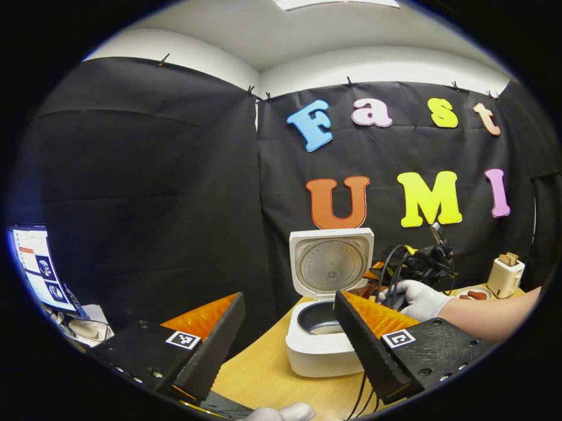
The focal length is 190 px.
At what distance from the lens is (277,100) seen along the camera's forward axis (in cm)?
98.9

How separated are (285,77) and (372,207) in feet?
4.783

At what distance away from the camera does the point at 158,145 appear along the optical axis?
54.2 cm

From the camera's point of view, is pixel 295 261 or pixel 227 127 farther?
pixel 227 127

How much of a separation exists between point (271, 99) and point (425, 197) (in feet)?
3.555

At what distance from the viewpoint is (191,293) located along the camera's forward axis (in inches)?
24.52

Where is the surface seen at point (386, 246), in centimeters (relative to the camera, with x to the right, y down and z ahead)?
(47.7, 18.6, 73.8)

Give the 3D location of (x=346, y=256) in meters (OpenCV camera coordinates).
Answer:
(0.175, 0.141, 0.468)

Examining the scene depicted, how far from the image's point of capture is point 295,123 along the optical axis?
944 mm

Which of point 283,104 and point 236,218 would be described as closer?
point 236,218

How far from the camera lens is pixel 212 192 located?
75.9cm

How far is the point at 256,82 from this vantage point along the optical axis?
57.12 inches

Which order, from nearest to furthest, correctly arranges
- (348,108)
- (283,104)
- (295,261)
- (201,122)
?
(295,261)
(201,122)
(348,108)
(283,104)

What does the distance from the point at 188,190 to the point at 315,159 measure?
0.618m

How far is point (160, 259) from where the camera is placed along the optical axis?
55.3cm

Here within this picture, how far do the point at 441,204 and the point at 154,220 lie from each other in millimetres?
1179

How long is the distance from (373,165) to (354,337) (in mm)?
859

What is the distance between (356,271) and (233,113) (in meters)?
0.978

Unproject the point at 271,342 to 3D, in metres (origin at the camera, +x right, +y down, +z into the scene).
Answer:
(-0.034, 0.403, 0.384)

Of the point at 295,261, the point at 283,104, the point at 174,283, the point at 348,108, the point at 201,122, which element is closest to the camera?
the point at 295,261

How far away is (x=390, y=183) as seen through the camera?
29.18 inches

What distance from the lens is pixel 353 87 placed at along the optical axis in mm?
794

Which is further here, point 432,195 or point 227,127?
point 227,127
